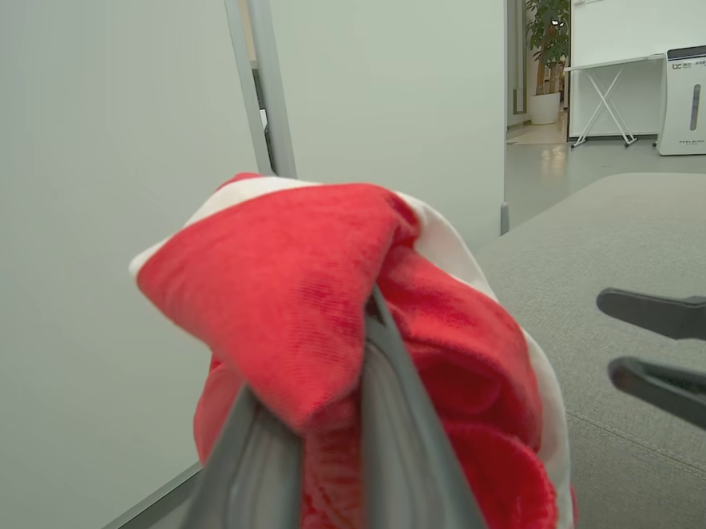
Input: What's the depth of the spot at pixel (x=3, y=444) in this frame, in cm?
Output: About 47.8 cm from the camera.
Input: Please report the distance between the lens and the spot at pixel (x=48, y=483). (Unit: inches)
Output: Estimated at 20.8 in.
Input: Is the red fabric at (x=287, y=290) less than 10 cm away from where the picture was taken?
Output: yes
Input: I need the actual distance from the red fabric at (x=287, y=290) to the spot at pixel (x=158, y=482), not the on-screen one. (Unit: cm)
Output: I'd say 77.0 cm.
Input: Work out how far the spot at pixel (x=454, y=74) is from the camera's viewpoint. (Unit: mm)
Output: 1082 mm, roughly.
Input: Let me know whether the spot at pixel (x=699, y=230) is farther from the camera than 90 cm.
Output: no
